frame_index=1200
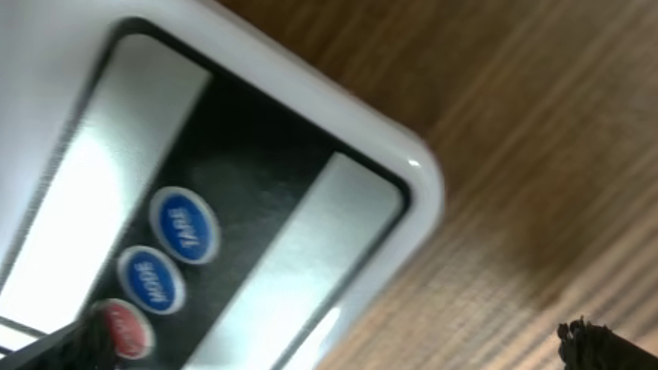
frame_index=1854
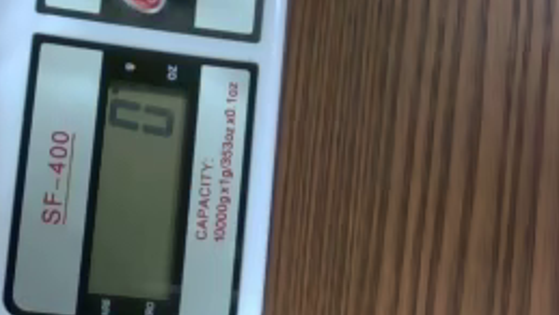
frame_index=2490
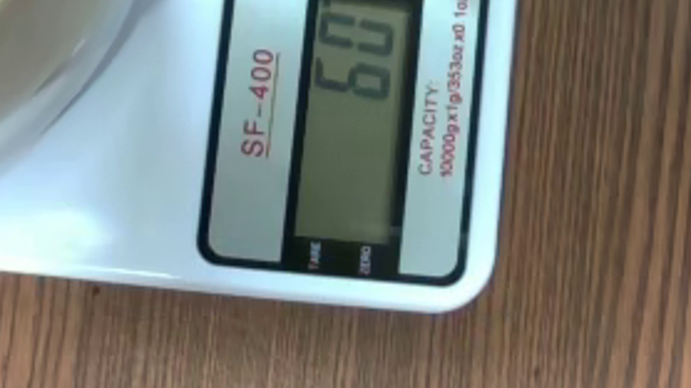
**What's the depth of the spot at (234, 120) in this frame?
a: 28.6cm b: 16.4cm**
b

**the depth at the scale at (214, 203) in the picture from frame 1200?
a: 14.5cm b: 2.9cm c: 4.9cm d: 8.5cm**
d

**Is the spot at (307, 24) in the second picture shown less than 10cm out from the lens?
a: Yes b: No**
b

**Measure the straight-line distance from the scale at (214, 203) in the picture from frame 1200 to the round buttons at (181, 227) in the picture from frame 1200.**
0.8cm

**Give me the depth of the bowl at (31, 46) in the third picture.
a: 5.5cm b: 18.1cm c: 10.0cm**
c

